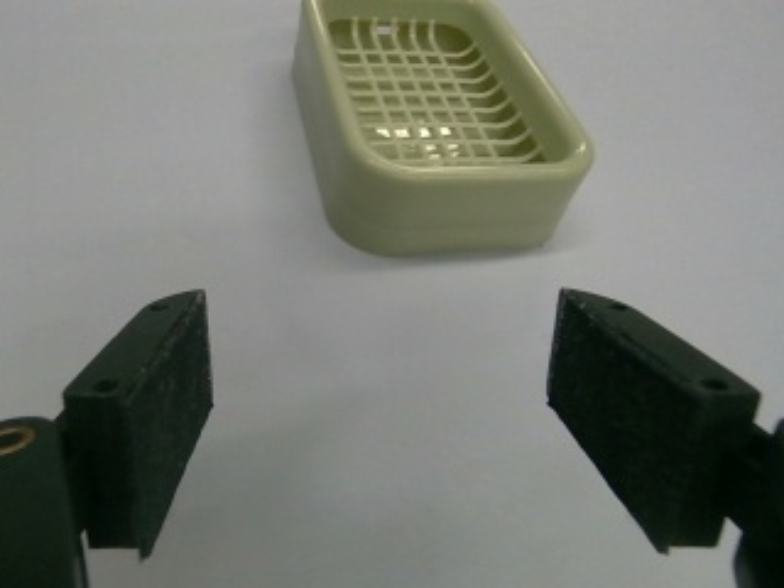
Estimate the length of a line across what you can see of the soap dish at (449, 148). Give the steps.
True size ≈ 9.6 cm
Edge pixels: (305, 127), (581, 127)
Size in the image = 581 - 305 = 276 px
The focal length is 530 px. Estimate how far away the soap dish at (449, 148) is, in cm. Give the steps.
Distance from the camera = focal length * true size / size in the image = 530 * 9.6 / 276 = 18.4 cm
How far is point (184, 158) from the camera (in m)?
0.193
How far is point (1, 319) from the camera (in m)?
0.146
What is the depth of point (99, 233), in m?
0.167
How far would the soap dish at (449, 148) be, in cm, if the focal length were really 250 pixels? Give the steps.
Distance from the camera = focal length * true size / size in the image = 250 * 9.6 / 276 = 8.7 cm
